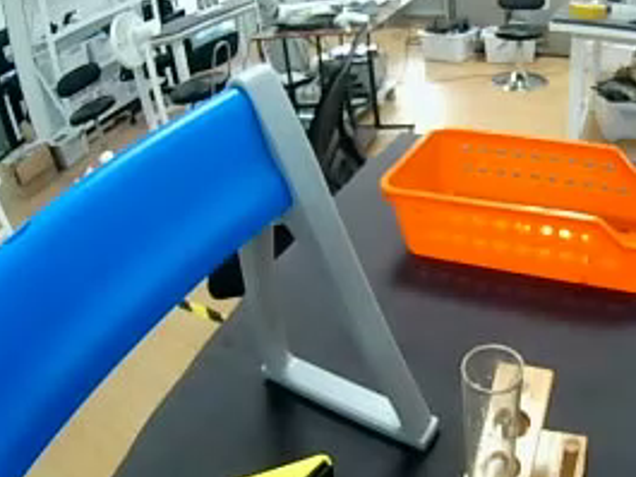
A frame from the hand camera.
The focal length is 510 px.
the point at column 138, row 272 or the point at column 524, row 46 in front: point at column 138, row 272
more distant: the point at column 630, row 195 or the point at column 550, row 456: point at column 630, row 195
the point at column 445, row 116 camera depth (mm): 2756
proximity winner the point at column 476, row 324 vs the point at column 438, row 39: point at column 476, row 324
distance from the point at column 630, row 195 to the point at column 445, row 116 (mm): 2386
